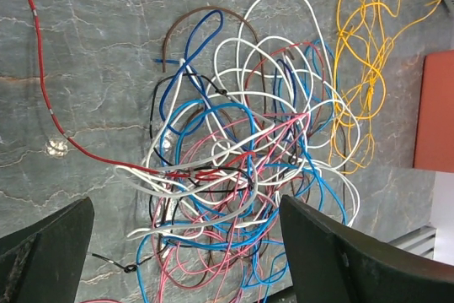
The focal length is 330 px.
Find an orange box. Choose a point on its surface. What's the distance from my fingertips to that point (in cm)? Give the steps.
Where the fingertips would meet: pixel (185, 206), depth ≈ 14.9 cm
Orange box: pixel (434, 148), depth ≈ 53.7 cm
Forward = object depth − fingertip depth = 53.7 − 14.9 = 38.8 cm
Right of the fingertips ≈ 40.5 cm
Down from the fingertips ≈ -4.5 cm
Straight-line distance = √(forward² + right² + down²) = √(38.8² + 40.5² + (-4.5)²) = 56.3 cm
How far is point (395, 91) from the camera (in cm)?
47.9
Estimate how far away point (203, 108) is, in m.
0.25
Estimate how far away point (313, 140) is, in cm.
35.0
